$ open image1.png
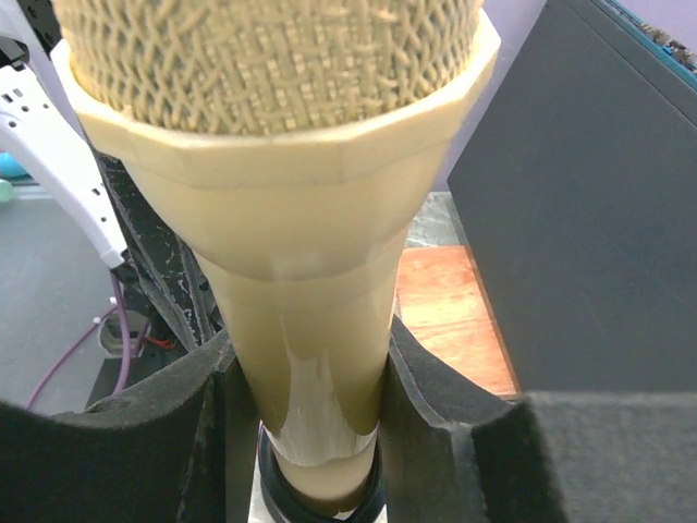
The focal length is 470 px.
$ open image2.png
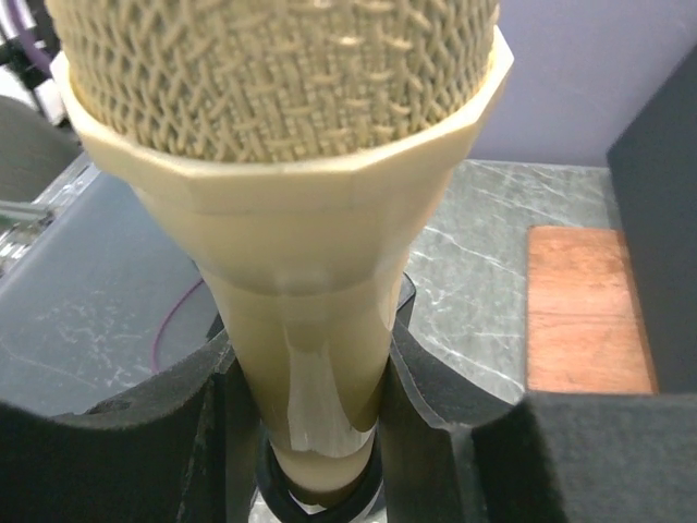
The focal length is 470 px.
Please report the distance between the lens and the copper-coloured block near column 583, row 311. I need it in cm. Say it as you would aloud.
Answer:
Fifty centimetres.
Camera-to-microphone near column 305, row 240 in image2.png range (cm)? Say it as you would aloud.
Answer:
Six centimetres.
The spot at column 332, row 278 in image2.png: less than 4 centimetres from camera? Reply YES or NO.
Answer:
NO.
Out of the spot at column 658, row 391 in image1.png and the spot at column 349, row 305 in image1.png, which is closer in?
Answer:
The spot at column 349, row 305 in image1.png.
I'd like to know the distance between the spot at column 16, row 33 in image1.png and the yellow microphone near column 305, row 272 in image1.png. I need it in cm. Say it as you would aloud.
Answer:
Thirty-two centimetres.
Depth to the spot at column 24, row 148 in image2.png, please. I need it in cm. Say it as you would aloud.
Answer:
One hundred twenty-two centimetres.
